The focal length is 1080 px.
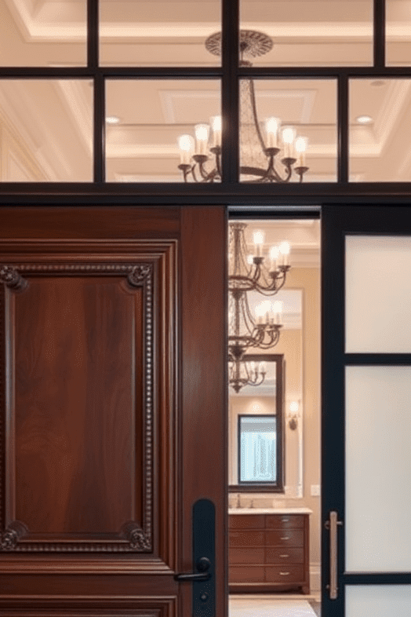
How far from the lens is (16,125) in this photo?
395cm

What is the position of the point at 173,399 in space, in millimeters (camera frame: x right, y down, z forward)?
(-112, 323, 3805)

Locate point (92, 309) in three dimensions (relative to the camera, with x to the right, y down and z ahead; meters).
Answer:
(-0.40, 0.01, 3.85)

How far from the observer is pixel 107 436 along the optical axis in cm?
380

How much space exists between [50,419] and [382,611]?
1.35 meters

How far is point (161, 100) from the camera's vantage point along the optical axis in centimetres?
393

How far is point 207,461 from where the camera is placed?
3767 mm

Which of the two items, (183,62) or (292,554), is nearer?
(183,62)

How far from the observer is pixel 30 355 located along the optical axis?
3849mm

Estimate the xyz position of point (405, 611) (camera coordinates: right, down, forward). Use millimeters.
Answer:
(705, 1065, 3721)

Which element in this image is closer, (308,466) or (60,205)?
(60,205)

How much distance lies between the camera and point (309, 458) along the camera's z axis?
10.2 m

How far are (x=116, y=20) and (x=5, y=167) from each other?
667 mm

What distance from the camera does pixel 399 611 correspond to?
3.72 m

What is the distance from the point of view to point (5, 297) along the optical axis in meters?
3.87

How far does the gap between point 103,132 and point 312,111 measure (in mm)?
750

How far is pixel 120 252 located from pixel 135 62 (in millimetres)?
691

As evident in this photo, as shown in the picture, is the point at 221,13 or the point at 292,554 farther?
the point at 292,554

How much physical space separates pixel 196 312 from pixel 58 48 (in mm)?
1079

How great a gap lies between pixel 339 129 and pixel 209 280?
0.71 meters

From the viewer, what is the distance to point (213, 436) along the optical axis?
12.4ft
